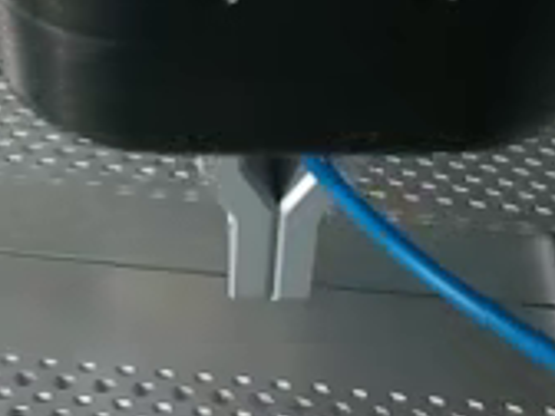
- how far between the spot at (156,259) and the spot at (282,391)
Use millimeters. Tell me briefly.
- It comes to 105 mm.
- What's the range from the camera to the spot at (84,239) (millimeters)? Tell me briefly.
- The camera is 557 mm from the spot at (84,239).
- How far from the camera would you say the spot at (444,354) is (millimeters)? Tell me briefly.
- Roughly 541 mm from the viewpoint.
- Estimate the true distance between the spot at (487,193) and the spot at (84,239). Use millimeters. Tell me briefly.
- It's about 247 mm.
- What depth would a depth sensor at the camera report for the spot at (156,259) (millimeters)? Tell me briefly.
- Estimated at 555 mm.
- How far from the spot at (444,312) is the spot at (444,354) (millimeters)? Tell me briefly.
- approx 28 mm
